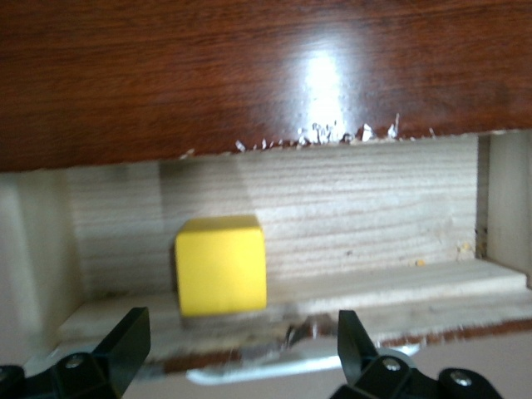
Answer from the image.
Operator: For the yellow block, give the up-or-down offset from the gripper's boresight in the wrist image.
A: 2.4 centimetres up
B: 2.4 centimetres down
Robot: A
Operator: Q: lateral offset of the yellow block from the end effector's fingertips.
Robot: 1.7 centimetres to the left
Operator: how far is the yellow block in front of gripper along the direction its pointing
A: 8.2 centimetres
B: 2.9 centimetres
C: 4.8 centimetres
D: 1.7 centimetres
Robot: B
